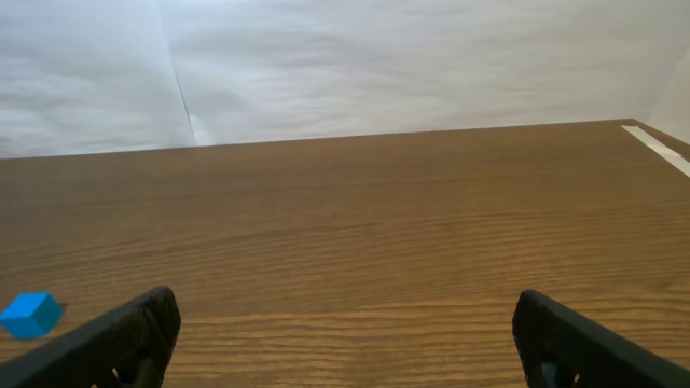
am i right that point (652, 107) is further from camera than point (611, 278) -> yes
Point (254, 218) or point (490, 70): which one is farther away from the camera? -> point (490, 70)
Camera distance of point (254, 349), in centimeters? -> 28.2 centimetres
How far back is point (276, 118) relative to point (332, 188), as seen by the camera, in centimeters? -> 12.3 centimetres
